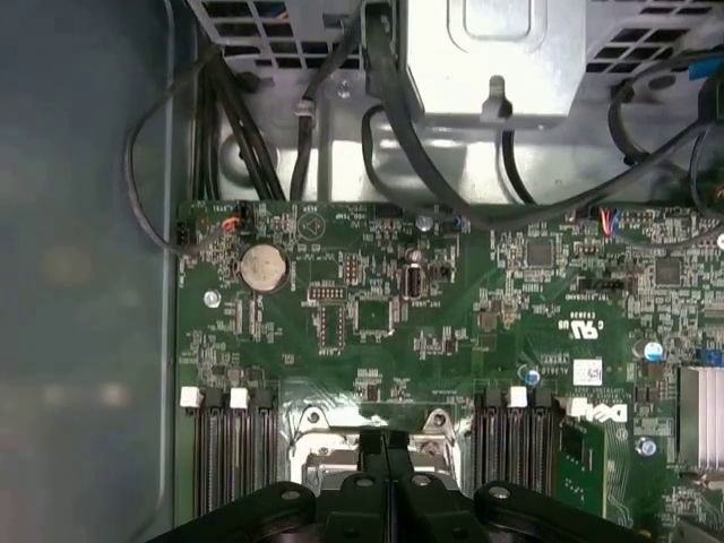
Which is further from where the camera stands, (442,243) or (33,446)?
(442,243)

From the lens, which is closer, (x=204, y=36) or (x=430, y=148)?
(x=204, y=36)

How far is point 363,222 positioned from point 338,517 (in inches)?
5.17

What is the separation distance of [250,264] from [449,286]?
0.088 metres

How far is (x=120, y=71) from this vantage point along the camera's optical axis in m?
0.156

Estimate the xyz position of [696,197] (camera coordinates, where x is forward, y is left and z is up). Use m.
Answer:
(0.191, -0.145, 0.034)

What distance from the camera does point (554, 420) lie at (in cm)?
19.2

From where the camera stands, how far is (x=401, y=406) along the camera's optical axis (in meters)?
0.199

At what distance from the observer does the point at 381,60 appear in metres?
0.131

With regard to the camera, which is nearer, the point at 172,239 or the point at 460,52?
the point at 460,52

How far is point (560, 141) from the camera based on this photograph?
21.4cm

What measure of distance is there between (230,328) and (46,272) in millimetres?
89

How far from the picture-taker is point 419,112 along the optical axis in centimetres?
12.3

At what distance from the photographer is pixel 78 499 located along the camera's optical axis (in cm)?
13.7

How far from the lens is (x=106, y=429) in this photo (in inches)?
5.98

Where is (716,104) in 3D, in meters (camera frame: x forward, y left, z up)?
(0.150, -0.121, 0.058)

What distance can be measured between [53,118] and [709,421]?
0.265 metres
